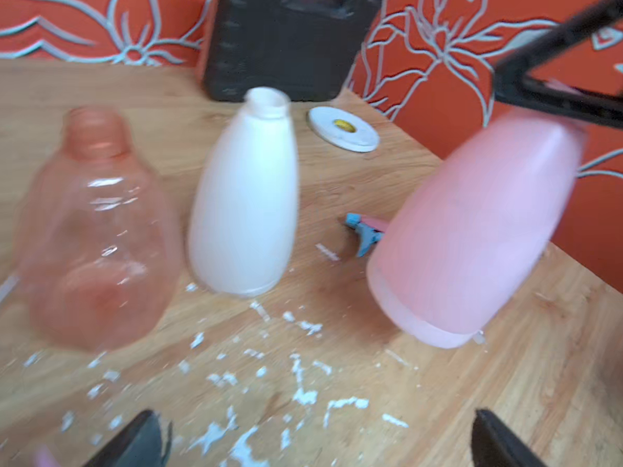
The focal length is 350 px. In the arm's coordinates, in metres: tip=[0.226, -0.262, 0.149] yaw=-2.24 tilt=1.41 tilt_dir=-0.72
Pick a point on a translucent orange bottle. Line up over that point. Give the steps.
Translucent orange bottle: pixel (99, 256)
Where the gripper would land: below the image
Error right in the image: about -0.102 m
Error up in the image: about 0.092 m
Image right, in the arm's axes = (cos(yaw), sin(yaw)) = (cos(-2.24), sin(-2.24)) = (-0.620, -0.784)
Image up, in the arm's axes = (-sin(yaw), cos(yaw)) = (0.784, -0.620)
Move = error right * image right + error up * image up = -0.102 * (-0.620, -0.784) + 0.092 * (0.784, -0.620) = (0.135, 0.023) m
Goal = tip + move = (0.226, -0.262) + (0.135, 0.023) = (0.361, -0.239) m
Distance to move = sqrt(0.135^2 + 0.023^2) = 0.137 m
Lined up before the move (within 0.02 m)? 0.137 >= 0.02, so no
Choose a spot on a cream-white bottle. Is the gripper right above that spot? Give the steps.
Cream-white bottle: pixel (242, 230)
Where the gripper would land: below the image
Error right in the image: about -0.035 m
Error up in the image: about 0.148 m
Image right, in the arm's axes = (cos(yaw), sin(yaw)) = (cos(-2.24), sin(-2.24)) = (-0.620, -0.784)
Image up, in the arm's axes = (-sin(yaw), cos(yaw)) = (0.784, -0.620)
Move = error right * image right + error up * image up = -0.035 * (-0.620, -0.784) + 0.148 * (0.784, -0.620) = (0.138, -0.064) m
Goal = tip + move = (0.226, -0.262) + (0.138, -0.064) = (0.364, -0.326) m
Distance to move = sqrt(0.138^2 + (-0.064)^2) = 0.152 m
Lined up (within 0.02 m)? 0.152 >= 0.02, so no
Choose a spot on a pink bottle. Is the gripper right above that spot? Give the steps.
Pink bottle: pixel (468, 232)
Where the gripper would land: below the image
Error right in the image: about 0.083 m
Error up in the image: about 0.106 m
Image right, in the arm's axes = (cos(yaw), sin(yaw)) = (cos(-2.24), sin(-2.24)) = (-0.620, -0.784)
Image up, in the arm's axes = (-sin(yaw), cos(yaw)) = (0.784, -0.620)
Move = error right * image right + error up * image up = 0.083 * (-0.620, -0.784) + 0.106 * (0.784, -0.620) = (0.032, -0.131) m
Goal = tip + move = (0.226, -0.262) + (0.032, -0.131) = (0.258, -0.393) m
Distance to move = sqrt(0.032^2 + (-0.131)^2) = 0.135 m
Lined up (within 0.02 m)? 0.135 >= 0.02, so no
